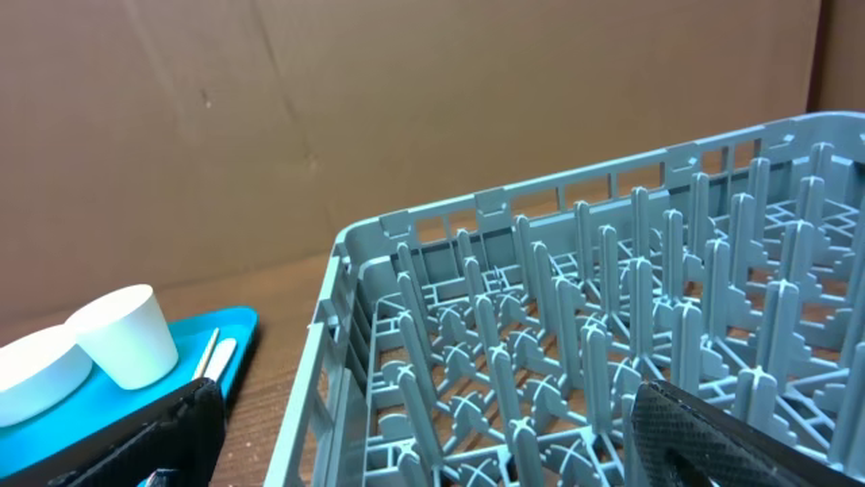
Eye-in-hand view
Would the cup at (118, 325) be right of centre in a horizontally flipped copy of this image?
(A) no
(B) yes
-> B
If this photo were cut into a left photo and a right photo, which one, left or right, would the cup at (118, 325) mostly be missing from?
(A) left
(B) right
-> B
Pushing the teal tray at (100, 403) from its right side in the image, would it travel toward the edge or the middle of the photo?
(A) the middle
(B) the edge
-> B
